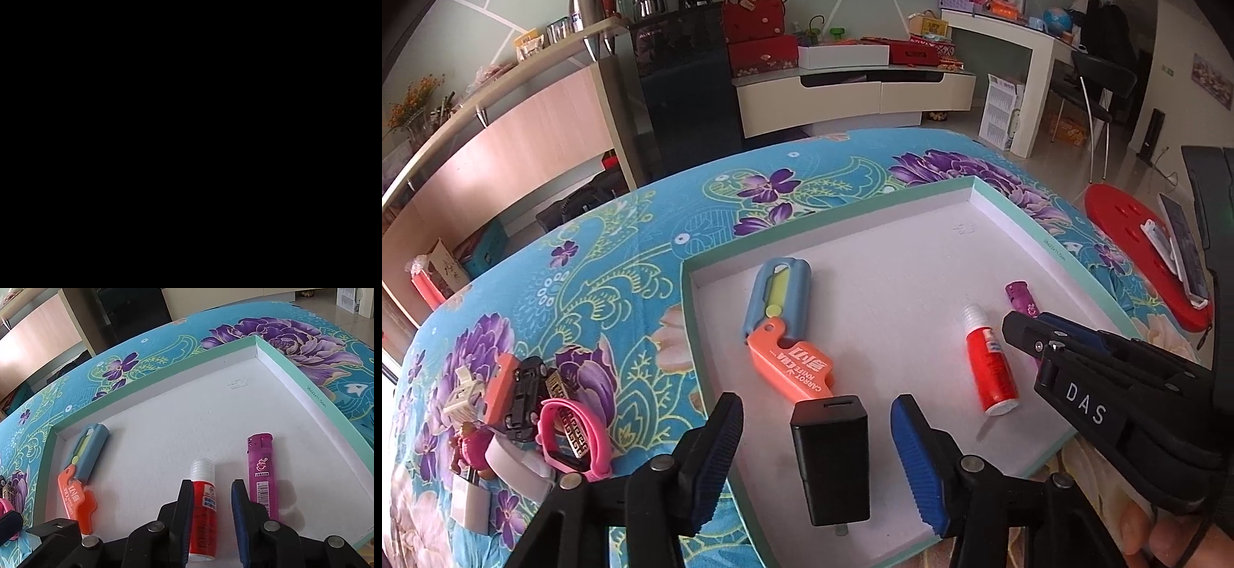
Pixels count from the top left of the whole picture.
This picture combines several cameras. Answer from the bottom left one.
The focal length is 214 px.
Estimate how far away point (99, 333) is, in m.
1.033
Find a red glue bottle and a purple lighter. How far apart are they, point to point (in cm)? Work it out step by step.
Red glue bottle: at (202, 505), depth ≈ 14.0 cm
Purple lighter: at (262, 474), depth ≈ 14.6 cm
Difference across the image ≈ 4.7 cm
Depth difference = 14.6 - 14.0 = 0.6 cm
Distance = sqrt(difference across the image^2 + depth difference^2) = sqrt(4.7^2 + 0.6^2) = 4.7 cm
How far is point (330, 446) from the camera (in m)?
0.157
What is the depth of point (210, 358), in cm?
23.8
